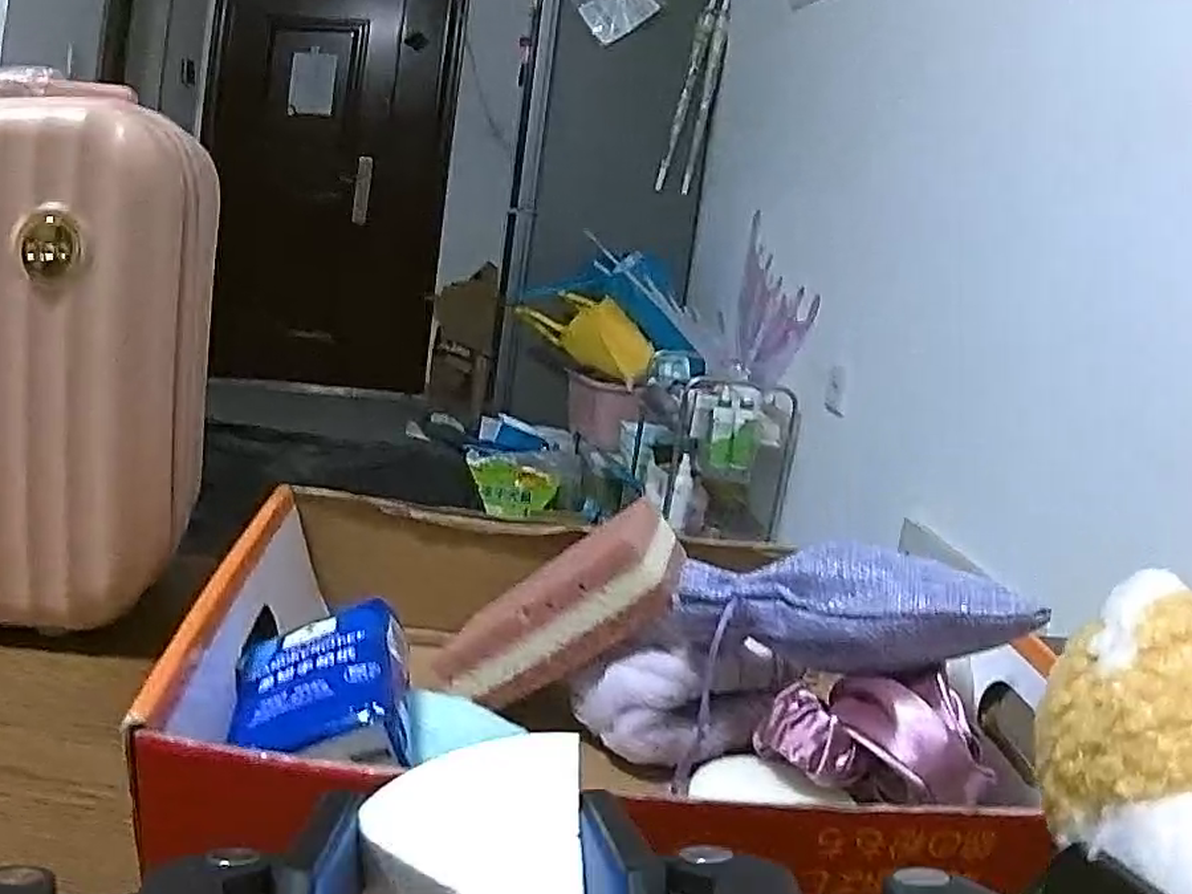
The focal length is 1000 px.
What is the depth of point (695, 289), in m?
2.82
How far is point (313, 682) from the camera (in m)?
0.31
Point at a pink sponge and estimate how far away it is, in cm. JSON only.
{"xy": [613, 580], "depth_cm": 36.6}
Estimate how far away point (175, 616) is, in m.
0.47
